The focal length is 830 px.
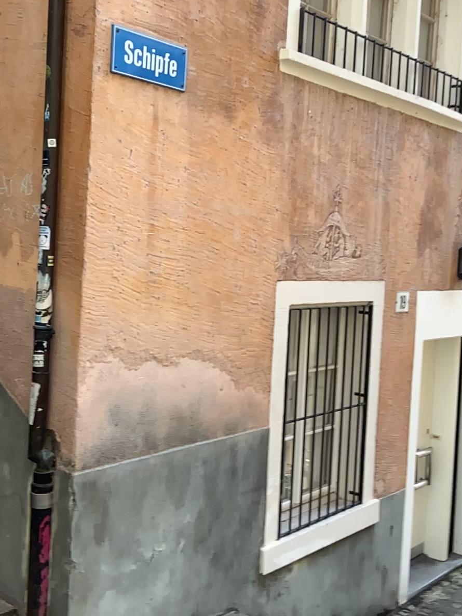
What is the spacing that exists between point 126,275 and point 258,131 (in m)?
1.27

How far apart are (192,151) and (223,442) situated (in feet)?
5.36

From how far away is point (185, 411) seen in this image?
4.38 m

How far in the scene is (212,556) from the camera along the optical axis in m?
4.67

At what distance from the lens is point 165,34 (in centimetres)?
398

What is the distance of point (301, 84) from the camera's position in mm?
4916

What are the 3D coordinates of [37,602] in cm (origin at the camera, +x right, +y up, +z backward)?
(-89, -135, -386)

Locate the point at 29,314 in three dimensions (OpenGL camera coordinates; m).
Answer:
(-0.95, -0.03, -3.91)

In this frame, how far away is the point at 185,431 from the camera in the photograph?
4.40m

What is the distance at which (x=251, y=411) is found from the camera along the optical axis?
191 inches

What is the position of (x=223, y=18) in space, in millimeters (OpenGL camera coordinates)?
(-37, 1519, -4298)

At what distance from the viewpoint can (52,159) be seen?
12.5 ft

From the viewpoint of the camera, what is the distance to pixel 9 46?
398 cm

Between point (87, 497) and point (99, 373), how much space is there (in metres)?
0.58

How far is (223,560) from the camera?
477cm
